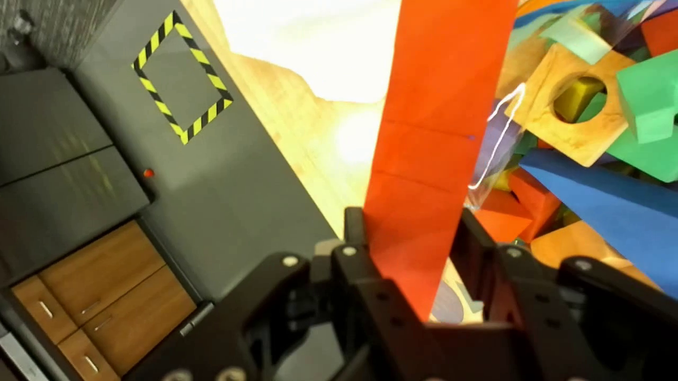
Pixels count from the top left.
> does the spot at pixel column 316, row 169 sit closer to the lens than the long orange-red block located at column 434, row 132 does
no
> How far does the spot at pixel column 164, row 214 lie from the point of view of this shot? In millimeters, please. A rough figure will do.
~2517 millimeters
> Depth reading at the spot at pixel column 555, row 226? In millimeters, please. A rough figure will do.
~360 millimeters
